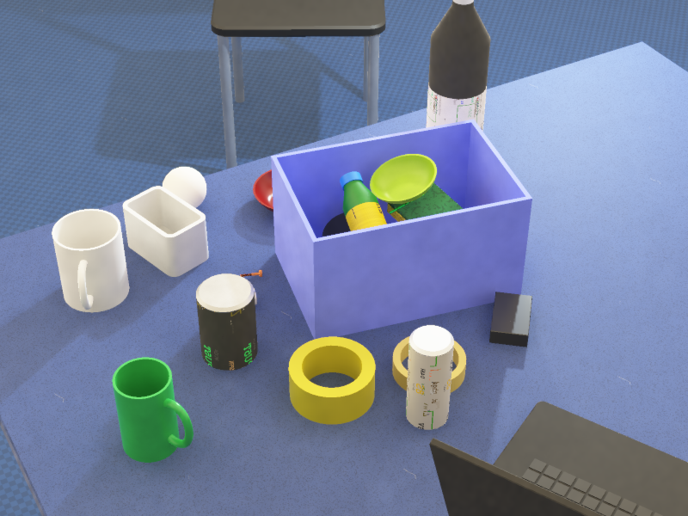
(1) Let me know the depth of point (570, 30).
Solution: Roughly 401 cm
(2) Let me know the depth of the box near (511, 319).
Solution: Roughly 166 cm
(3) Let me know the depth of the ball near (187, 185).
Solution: Roughly 184 cm
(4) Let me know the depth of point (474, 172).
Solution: Roughly 180 cm
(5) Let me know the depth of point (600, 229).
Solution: Roughly 185 cm
